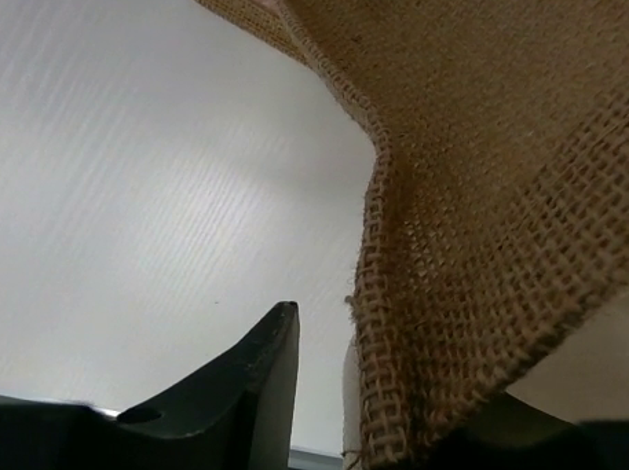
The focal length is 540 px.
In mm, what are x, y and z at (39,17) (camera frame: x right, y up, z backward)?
(-113, 90, -226)

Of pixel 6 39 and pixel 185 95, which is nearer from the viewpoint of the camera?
pixel 6 39

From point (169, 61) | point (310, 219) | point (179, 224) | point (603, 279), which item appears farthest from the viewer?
point (310, 219)

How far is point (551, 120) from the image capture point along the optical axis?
0.307ft

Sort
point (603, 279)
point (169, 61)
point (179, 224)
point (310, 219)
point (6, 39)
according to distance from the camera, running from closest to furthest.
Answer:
point (603, 279)
point (6, 39)
point (169, 61)
point (179, 224)
point (310, 219)

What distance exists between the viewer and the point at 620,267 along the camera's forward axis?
7.3 centimetres

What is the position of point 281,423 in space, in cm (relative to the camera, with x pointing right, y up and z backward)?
(-0.6, -3.6, -10.1)

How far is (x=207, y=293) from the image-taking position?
317mm

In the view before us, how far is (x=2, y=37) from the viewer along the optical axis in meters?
0.22

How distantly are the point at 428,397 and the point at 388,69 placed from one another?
82 mm

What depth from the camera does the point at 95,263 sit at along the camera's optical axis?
283 millimetres

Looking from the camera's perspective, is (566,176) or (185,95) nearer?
(566,176)

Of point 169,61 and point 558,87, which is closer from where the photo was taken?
point 558,87

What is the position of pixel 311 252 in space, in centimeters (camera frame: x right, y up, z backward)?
(-0.1, -1.1, -33.2)

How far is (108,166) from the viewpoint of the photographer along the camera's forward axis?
10.35 inches

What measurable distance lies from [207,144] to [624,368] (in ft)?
0.71

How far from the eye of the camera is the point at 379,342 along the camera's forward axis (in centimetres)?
9.2

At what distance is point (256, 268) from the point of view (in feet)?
1.06

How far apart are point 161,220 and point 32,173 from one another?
0.209ft

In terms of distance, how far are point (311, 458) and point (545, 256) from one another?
0.38m

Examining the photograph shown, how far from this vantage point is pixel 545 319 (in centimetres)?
7.8

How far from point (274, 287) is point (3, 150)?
162 mm

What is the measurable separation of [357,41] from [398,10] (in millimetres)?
14
